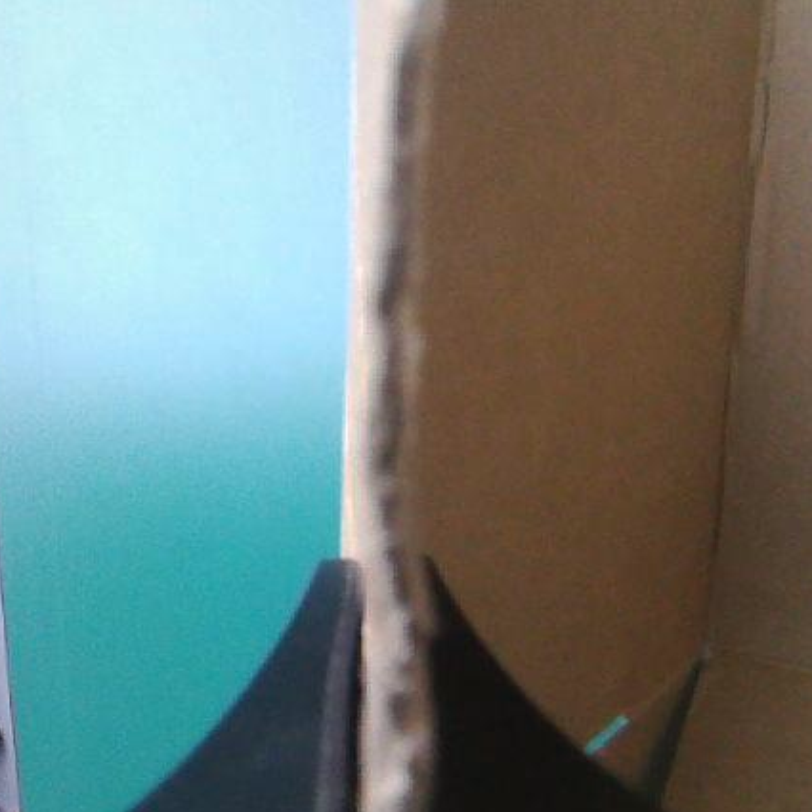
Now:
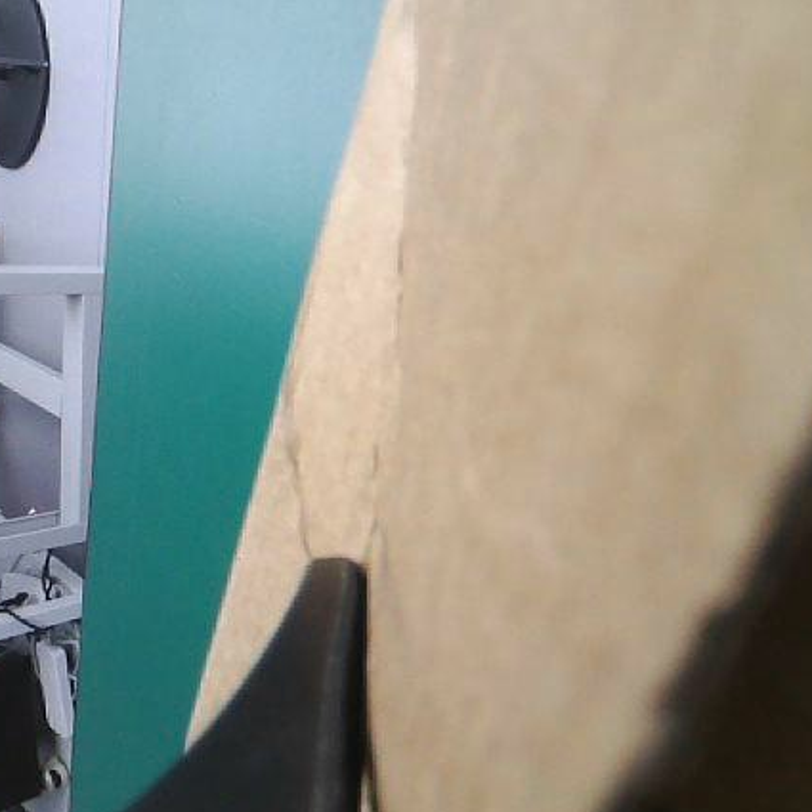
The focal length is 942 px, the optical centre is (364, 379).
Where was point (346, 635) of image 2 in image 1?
on the gripper
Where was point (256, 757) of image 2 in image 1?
on the gripper
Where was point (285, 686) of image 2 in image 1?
on the gripper
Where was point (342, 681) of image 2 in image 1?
on the gripper
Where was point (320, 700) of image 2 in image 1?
on the gripper
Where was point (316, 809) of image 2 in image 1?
on the gripper
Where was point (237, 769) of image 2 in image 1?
on the gripper
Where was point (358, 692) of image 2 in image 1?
on the gripper
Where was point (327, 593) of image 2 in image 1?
on the gripper
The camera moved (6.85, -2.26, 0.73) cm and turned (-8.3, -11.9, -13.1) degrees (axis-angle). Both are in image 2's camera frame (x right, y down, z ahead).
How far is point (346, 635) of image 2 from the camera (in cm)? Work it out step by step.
Same point in image 1: it moves with the camera, so can't triangulate
Estimated depth ≈ 9.5 cm
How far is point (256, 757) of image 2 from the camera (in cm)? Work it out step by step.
Same point in image 1: it moves with the camera, so can't triangulate
Estimated depth ≈ 7.5 cm
